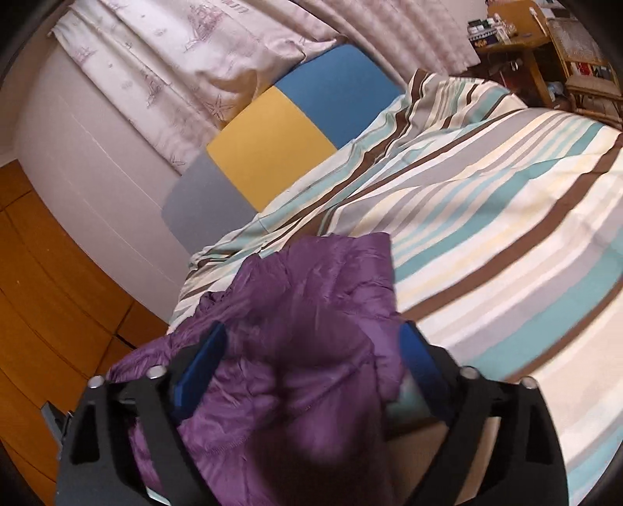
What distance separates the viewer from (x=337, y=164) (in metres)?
0.804

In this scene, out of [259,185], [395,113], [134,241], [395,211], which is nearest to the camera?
[395,211]

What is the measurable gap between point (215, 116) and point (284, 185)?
19.59 inches

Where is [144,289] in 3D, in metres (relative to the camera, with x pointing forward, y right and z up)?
(1.467, -1.256, -0.220)

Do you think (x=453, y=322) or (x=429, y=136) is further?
(x=429, y=136)

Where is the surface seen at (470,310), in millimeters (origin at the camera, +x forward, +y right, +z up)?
(148, 118, -37)

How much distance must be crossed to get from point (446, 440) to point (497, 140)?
354 millimetres

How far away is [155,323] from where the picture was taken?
152.9 centimetres

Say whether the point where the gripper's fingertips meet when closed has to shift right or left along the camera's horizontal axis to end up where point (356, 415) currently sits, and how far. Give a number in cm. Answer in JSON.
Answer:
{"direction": "right", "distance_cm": 2.8}

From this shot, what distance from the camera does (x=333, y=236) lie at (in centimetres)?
29.2

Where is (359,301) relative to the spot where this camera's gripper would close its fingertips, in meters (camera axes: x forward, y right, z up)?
(0.070, 0.039, 0.001)

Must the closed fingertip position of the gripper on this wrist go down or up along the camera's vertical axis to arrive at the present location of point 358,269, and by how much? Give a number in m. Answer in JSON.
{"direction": "up", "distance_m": 0.027}

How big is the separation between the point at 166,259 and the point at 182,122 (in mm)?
869

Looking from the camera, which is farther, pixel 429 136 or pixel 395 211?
pixel 429 136

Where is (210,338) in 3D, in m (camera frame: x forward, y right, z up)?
(0.094, -0.044, -0.034)

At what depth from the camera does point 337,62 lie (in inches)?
28.20

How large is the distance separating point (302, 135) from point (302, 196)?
0.798 ft

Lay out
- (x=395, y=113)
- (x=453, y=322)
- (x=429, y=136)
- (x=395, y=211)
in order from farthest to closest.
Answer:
(x=395, y=113) > (x=429, y=136) > (x=395, y=211) > (x=453, y=322)

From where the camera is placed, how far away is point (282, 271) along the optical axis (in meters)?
0.317

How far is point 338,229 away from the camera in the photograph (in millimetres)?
322

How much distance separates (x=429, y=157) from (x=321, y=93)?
0.680 metres

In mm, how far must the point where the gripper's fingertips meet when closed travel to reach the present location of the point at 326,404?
64

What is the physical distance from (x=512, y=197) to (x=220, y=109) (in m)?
1.093

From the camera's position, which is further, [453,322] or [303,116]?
[303,116]

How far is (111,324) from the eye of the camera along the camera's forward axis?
1.172m

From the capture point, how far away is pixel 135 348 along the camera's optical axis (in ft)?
4.081

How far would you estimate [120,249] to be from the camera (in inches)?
50.25
